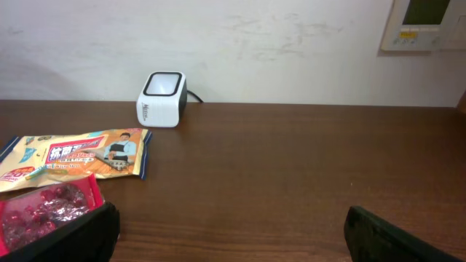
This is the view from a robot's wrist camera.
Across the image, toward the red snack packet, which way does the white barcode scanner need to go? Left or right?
left
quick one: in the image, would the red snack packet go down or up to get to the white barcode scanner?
up
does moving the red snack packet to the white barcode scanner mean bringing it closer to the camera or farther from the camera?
farther
